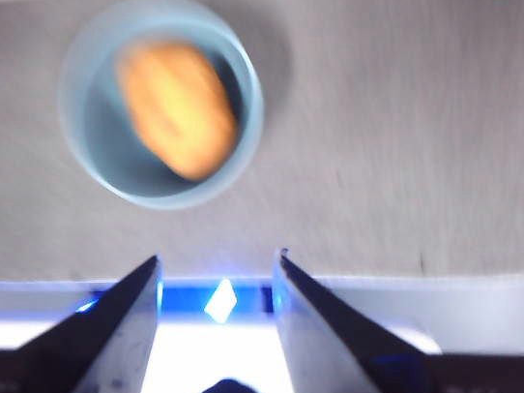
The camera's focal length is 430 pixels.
Depth to the smooth orange-brown potato, please. Answer in millimetres. Format: JSON
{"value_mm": 258}
How far ahead, along the approach direction, is the blue bowl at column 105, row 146 from the gripper fingers in millimetres? Format: JSON
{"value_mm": 161}
Is the gripper's aim off the smooth orange-brown potato by no more than 42 mm? Format: JSON
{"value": true}
can u tell if the blue bowl is left or right of gripper
Format: JSON
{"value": "left"}
